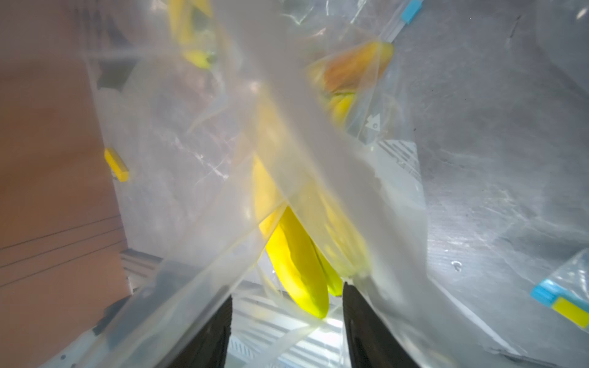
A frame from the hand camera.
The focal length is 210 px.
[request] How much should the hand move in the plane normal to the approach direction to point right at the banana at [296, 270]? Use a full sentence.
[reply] The sideways and vertical offset from the gripper's axis to the banana at [296, 270] is 0.5 cm to the right and 4.3 cm down.
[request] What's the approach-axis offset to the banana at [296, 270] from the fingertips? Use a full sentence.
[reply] Along the gripper's pointing direction, the banana at [296, 270] lies ahead of the fingertips by 5.2 cm.
